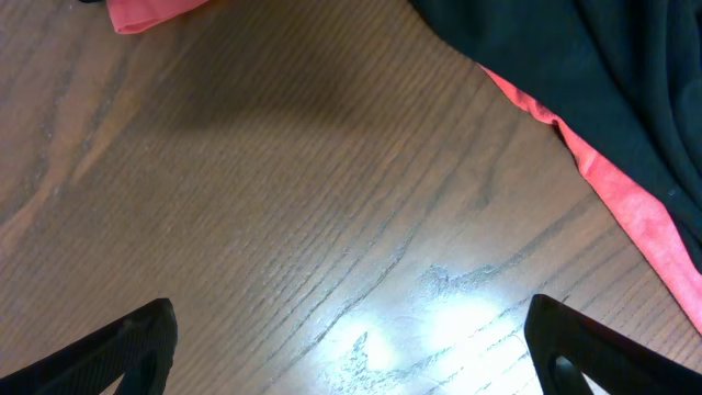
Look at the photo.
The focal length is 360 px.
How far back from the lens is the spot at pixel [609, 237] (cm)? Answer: 20cm, roughly.
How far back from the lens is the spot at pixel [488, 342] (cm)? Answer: 21cm, roughly.
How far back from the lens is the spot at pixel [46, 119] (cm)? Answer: 19cm, roughly.
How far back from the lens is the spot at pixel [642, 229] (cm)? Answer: 20cm, roughly.
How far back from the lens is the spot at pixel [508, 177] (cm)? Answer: 20cm, roughly.
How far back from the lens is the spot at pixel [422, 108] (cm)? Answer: 19cm, roughly.
